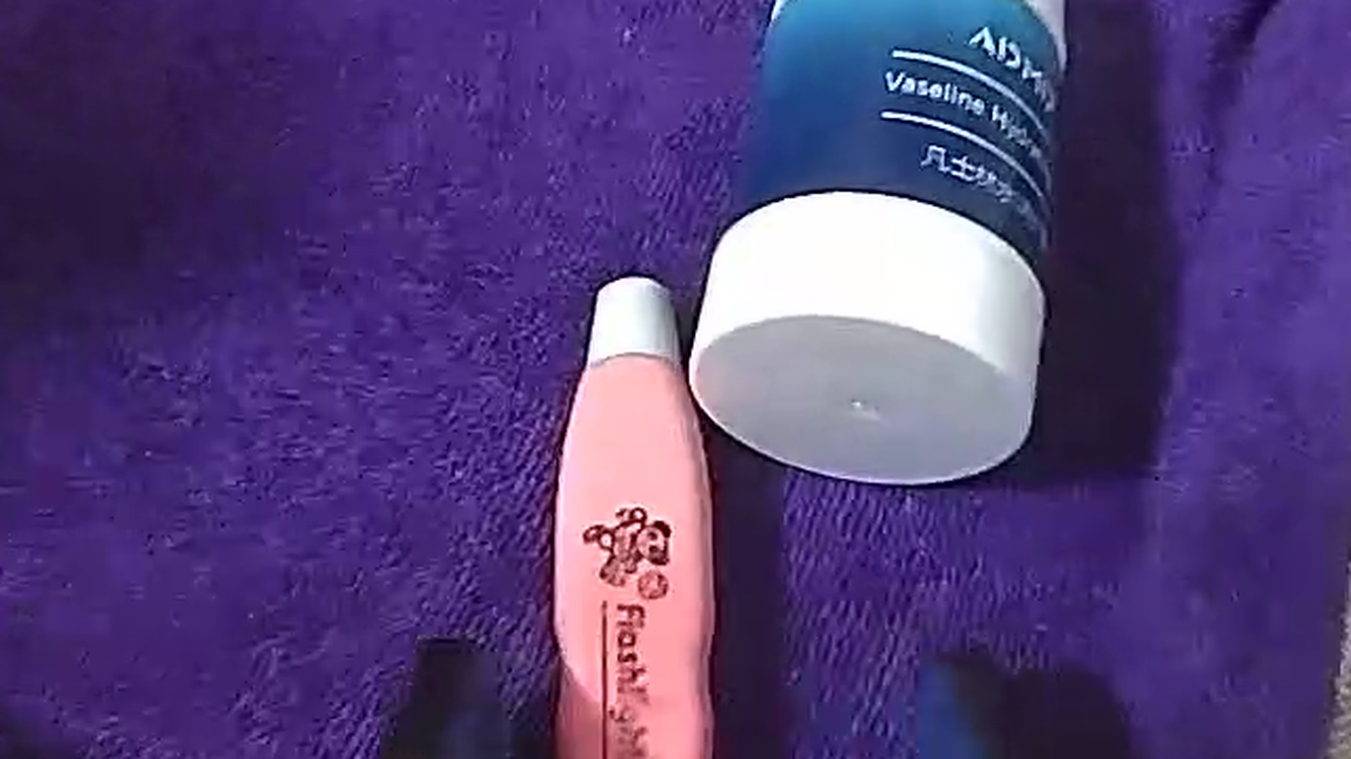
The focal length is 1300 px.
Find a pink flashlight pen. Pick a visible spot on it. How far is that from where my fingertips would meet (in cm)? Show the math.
Where the fingertips would meet: at (720, 707), depth ~ 12.9 cm
Pink flashlight pen: at (637, 698), depth ~ 12.3 cm
Forward = object depth - fingertip depth = 12.3 - 12.9 = -0.6 cm
Right of the fingertips ~ -0.8 cm
Down from the fingertips ~ -0.3 cm
Straight-line distance = sqrt(forward**2 + right**2 + down**2) = sqrt((-0.6)**2 + (-0.8)**2 + (-0.3)**2) = 1.0 cm
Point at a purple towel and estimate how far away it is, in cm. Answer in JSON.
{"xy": [180, 182], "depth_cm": 16.6}
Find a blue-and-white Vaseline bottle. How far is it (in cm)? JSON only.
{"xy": [896, 161], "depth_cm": 12.6}
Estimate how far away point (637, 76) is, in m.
0.176
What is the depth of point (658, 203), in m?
0.165
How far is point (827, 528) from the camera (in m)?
0.143
